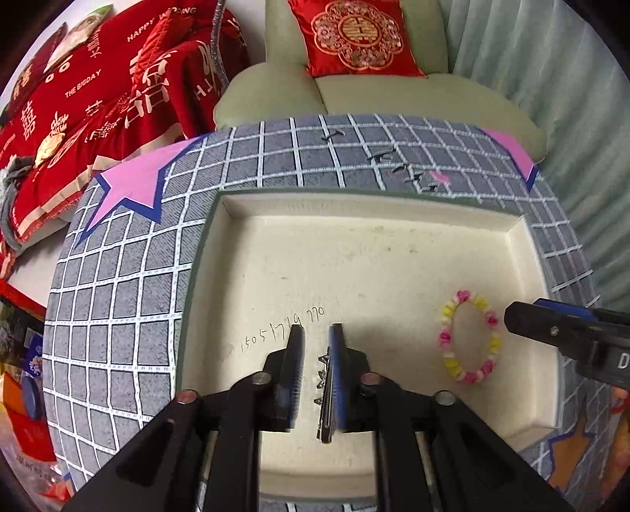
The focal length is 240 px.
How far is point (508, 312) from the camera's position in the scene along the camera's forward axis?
0.366ft

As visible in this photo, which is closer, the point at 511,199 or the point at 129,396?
the point at 129,396

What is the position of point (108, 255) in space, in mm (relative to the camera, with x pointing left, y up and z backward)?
(227, 15, -191)

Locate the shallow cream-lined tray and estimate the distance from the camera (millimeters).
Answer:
[354, 276], 180 millimeters

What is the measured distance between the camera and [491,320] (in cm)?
16.1

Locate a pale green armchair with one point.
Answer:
(378, 95)

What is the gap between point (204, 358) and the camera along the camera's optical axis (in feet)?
0.479

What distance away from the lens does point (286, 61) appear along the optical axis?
1.841ft

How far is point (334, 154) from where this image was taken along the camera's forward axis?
24.2 centimetres

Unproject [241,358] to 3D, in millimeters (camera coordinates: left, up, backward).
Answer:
(53, -61, -153)

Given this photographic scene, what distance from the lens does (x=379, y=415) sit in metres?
0.061

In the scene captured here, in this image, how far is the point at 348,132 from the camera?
26.2 cm

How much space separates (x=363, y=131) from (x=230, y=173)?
0.168 m

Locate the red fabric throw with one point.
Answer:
(118,91)

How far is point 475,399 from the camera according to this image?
0.137 meters

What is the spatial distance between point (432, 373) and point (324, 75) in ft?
2.672

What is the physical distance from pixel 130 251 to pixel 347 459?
0.868ft

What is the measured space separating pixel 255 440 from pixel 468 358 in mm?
164

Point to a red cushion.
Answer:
(356, 39)

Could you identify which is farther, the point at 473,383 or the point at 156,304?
the point at 156,304

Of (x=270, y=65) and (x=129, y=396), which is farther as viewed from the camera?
(x=270, y=65)
